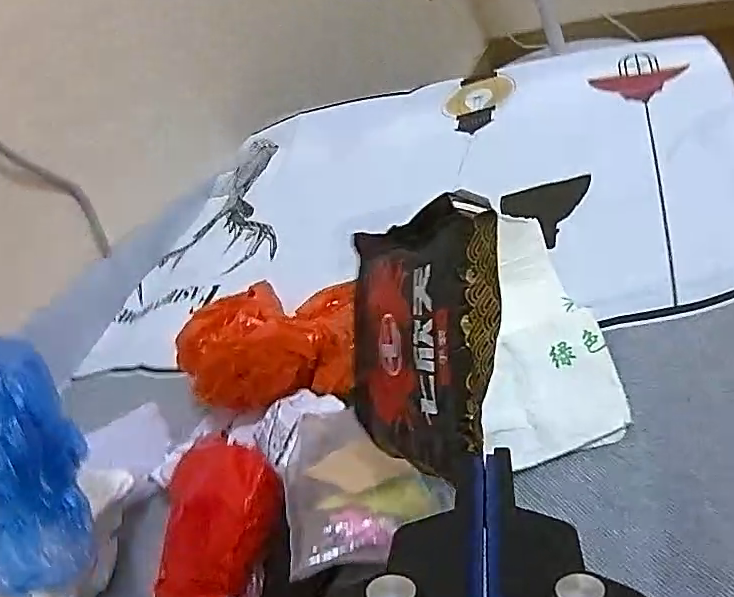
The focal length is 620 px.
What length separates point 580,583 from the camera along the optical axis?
7.4 cm

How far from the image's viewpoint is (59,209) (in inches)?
17.91

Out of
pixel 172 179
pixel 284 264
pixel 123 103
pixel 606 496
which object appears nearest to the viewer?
pixel 606 496

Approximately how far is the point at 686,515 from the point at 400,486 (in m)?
0.10

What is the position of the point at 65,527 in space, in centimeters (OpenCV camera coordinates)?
(-11.7, 8.3, 20.1)

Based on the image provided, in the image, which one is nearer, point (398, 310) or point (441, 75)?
point (398, 310)

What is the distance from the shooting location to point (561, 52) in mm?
1227

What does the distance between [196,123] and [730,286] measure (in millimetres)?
532

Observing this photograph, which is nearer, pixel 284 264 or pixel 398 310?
pixel 398 310

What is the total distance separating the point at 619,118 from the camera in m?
0.38

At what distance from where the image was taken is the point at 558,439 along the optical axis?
216mm

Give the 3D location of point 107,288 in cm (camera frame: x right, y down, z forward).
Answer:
(-22.2, -1.0, 49.0)

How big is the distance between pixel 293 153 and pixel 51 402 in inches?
15.40

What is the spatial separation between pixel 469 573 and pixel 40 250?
45.5 cm

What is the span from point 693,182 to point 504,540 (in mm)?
270

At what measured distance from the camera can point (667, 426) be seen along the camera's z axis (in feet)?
0.65

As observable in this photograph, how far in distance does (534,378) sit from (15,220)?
0.40 meters

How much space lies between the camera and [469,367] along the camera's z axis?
12.5cm

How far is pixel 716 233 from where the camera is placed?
0.840ft

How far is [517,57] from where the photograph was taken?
1.38 meters

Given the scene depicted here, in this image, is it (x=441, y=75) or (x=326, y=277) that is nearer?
(x=326, y=277)

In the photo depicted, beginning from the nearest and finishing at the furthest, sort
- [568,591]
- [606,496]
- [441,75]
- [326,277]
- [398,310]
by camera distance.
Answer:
[568,591], [398,310], [606,496], [326,277], [441,75]

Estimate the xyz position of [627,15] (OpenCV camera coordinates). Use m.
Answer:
(0.611, -0.711, 1.301)
